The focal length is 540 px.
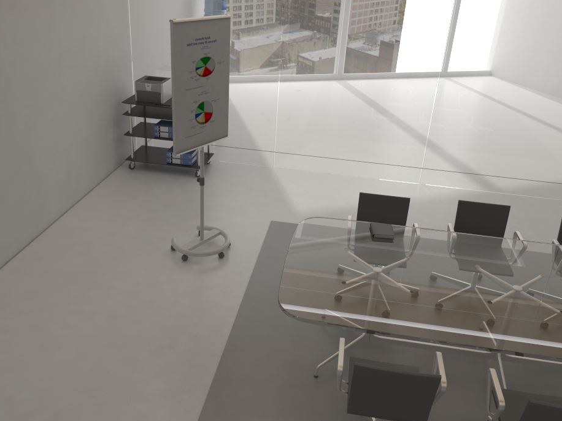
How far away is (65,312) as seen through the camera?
13.7ft

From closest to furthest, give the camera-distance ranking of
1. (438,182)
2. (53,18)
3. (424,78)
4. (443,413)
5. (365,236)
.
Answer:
(443,413), (365,236), (53,18), (424,78), (438,182)

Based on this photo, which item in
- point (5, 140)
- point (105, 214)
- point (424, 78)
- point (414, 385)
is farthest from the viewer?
point (424, 78)

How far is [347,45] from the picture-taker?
249 inches

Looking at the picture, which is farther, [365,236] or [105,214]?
[105,214]

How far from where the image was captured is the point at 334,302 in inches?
129

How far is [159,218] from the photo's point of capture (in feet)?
18.5

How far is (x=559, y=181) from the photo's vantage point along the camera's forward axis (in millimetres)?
6640

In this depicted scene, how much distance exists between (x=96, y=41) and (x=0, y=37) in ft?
5.38

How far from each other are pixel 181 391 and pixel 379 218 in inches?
83.9

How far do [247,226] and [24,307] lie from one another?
2.24 metres

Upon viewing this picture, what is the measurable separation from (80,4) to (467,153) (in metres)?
4.66

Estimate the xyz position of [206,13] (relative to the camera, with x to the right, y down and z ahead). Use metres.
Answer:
(-0.88, -2.33, 6.40)

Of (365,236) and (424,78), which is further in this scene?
(424,78)

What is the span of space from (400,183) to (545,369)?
3.35 metres

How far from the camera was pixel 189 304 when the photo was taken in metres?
4.36

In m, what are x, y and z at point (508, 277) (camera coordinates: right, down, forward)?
(1.52, 0.45, 3.65)

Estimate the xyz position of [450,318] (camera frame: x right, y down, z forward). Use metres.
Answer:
(0.99, 0.63, 3.19)

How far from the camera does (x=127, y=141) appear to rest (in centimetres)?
699

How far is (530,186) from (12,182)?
5.77 meters

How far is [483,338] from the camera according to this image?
305 cm

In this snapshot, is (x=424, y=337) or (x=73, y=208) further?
(x=73, y=208)

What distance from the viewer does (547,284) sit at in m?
3.60
